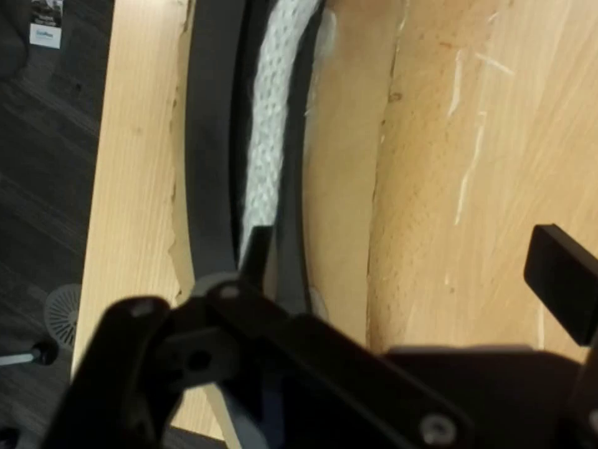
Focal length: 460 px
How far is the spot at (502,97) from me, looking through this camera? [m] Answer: About 0.294 m.
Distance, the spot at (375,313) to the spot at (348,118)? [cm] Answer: It comes to 15.2 cm.
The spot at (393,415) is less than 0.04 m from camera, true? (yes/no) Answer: no
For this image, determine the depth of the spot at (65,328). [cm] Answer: About 145.0 cm.
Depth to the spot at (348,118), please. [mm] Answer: About 260 mm from the camera.
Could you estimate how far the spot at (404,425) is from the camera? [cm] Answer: About 6.6 cm.
